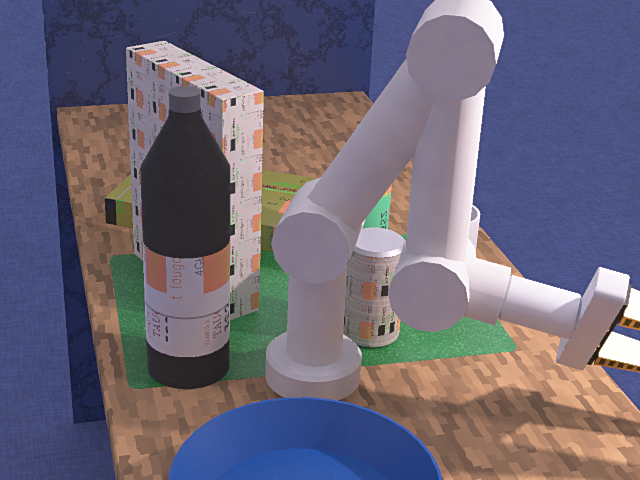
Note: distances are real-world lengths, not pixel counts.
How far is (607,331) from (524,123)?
8.833ft

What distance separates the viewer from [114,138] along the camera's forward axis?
68.16 inches

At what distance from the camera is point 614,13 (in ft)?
16.164

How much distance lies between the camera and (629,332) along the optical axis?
2.526 m

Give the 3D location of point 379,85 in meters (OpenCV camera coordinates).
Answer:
(0.213, -0.553, 3.943)

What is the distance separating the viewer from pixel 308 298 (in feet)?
3.591

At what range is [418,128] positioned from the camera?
99.3cm

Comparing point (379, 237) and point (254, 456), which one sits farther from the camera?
point (379, 237)

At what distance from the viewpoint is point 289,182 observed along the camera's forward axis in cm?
152.1

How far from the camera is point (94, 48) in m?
1.809

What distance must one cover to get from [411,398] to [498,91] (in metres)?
2.929

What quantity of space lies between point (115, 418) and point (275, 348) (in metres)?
0.180

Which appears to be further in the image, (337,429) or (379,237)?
(379,237)

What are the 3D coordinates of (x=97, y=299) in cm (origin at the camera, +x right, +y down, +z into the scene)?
(-26.2, 7.0, 129.8)

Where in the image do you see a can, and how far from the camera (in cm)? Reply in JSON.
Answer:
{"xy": [371, 289], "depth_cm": 119.0}

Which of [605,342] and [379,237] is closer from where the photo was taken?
[605,342]

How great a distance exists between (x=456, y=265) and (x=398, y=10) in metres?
3.917

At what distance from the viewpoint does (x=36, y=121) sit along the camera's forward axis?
350.1 cm
